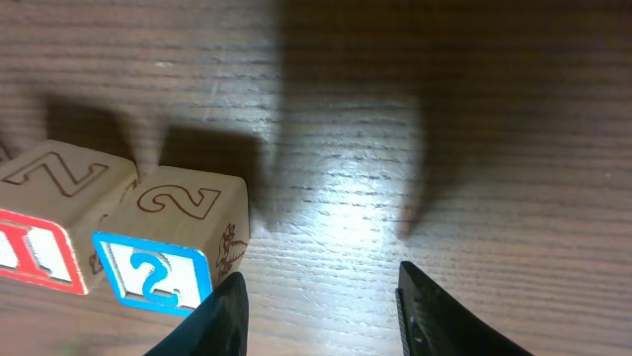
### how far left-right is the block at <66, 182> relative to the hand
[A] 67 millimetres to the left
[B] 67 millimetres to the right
A

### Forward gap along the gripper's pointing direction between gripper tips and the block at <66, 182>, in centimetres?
0.6 centimetres

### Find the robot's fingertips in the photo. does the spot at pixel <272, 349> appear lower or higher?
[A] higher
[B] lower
B

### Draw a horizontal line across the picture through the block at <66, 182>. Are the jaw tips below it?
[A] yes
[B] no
A

